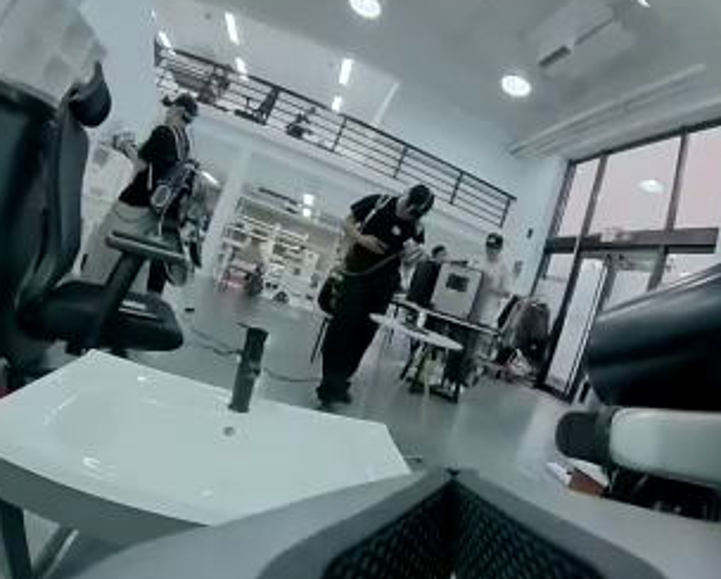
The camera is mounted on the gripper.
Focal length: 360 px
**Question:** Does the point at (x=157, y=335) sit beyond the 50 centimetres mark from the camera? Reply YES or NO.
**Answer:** YES

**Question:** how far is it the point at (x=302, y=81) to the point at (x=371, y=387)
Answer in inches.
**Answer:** 216.2 inches

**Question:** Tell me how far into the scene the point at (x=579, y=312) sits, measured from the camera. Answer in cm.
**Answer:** 453.7 centimetres

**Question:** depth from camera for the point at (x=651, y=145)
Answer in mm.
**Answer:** 3912 millimetres

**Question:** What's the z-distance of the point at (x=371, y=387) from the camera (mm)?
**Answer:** 2857 millimetres

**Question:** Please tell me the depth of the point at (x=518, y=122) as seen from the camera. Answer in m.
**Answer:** 6.004 metres

